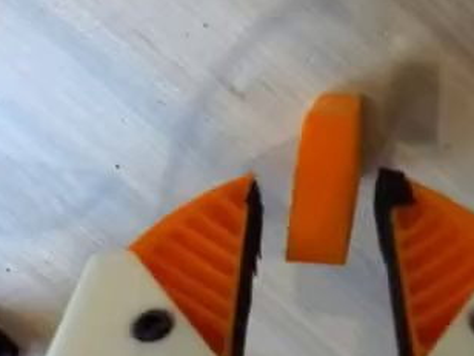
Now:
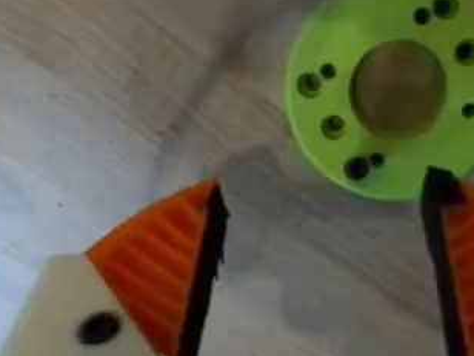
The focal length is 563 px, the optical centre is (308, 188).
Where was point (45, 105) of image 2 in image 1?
out of view
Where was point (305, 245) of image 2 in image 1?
[409, 21]
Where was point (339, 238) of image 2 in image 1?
[447, 15]
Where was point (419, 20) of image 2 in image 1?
out of view
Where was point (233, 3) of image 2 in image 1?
out of view
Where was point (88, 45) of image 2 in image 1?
out of view
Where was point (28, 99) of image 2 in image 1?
out of view
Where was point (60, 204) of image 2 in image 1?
out of view
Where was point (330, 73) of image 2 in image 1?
out of view
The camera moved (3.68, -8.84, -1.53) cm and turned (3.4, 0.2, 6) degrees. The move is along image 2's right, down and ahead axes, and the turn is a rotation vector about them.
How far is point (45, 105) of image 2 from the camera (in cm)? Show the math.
Same point in image 1: out of view, so can't triangulate
Estimated depth ≈ 25.9 cm
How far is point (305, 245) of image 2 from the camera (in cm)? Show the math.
Same point in image 1: (409, 21)
Lens distortion: small
Without the rotation = (409, 21) rotated by (-3.4, -0.2, -6) degrees = (389, 47)
Parallax in y = 47 − 245 = -198 px
Pixels from centre = 47 − 188 = -141 px
Depth = (focal length × move down − pixels from centre × move ahead) / parallax = (563 × (-8.84) − (-141) × (-1.53)) / (-198) = (-4976.92 − 215.73) / (-198) = -5192.65 / (-198) = 26.2 cm
